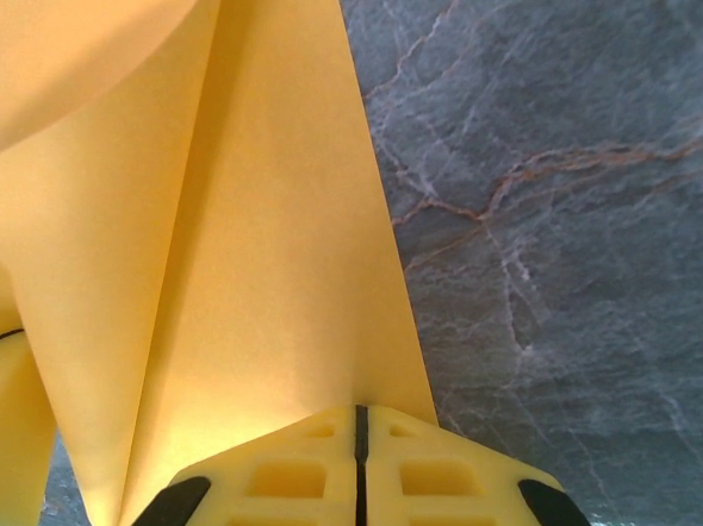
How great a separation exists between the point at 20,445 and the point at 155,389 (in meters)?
0.027

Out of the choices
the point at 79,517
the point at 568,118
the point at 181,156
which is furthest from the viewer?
the point at 79,517

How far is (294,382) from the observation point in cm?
9.5

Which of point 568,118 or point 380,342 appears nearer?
point 568,118

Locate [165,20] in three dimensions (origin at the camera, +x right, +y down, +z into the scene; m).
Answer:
(-0.030, -0.039, 0.075)

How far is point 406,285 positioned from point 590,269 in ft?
0.092

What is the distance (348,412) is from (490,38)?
0.065 m

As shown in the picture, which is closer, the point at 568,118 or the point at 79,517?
the point at 568,118

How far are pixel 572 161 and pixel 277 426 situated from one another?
79mm

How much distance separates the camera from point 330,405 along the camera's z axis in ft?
0.309

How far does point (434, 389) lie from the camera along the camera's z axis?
0.084 meters

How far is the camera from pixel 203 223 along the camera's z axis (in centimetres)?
8.8

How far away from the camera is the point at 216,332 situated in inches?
3.86

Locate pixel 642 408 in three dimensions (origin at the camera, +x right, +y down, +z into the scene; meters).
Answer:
(0.045, 0.022, 0.070)

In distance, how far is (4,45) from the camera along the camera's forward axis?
0.093 metres

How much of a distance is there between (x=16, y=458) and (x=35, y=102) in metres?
0.071

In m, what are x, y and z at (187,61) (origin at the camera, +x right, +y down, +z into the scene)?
(-0.027, -0.033, 0.076)

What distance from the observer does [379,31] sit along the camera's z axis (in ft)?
0.214

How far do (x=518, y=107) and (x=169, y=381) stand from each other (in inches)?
3.68

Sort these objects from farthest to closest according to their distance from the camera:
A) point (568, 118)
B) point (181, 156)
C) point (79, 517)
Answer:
point (79, 517), point (181, 156), point (568, 118)

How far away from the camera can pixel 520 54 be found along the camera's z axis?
5.9cm

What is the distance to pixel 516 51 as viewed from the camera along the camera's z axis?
0.059 m

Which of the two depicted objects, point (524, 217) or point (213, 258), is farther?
point (213, 258)
